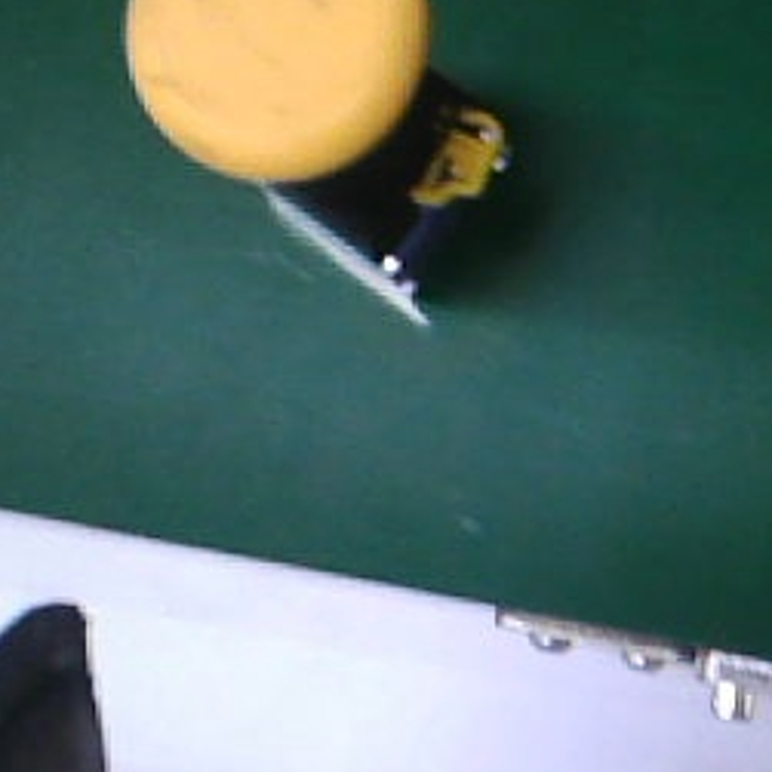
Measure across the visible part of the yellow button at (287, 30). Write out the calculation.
Actual size ≈ 3.4 cm
Edges: (127, 30), (425, 30)
Size in pixels = 425 - 127 = 298 px
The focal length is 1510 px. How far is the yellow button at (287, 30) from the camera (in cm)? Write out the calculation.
Depth = focal length × actual size / size in pixels = 1510 × 3.4 / 298 = 17.2 cm
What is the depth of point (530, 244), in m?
0.26
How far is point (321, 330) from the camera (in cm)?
25.8
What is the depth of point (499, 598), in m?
0.25
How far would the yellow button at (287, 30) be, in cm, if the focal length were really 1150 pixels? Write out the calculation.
Depth = focal length × actual size / size in pixels = 1150 × 3.4 / 298 = 13.1 cm
